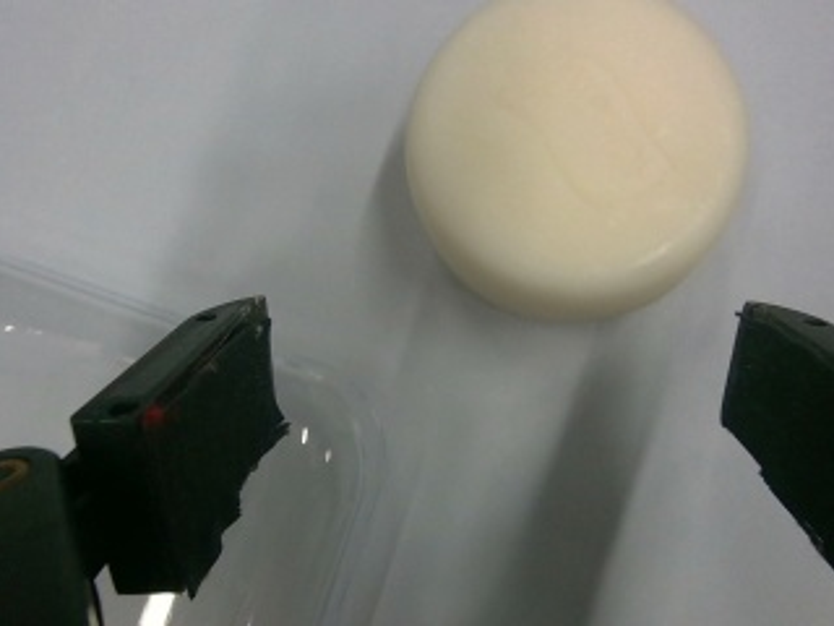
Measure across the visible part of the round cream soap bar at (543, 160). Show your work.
Actual size ≈ 6.2 cm
Edge pixels: (407, 160), (746, 160)
Size in pixels = 746 − 407 = 339 px
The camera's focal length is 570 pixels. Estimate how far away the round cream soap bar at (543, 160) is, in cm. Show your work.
Depth = focal length × actual size / size in pixels = 570 × 6.2 / 339 = 10.4 cm
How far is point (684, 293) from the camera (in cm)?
13.5
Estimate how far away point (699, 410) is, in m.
0.13
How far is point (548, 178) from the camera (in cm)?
10.1
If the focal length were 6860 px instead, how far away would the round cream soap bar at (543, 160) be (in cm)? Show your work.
Depth = focal length × actual size / size in pixels = 6860 × 6.2 / 339 = 125.5 cm
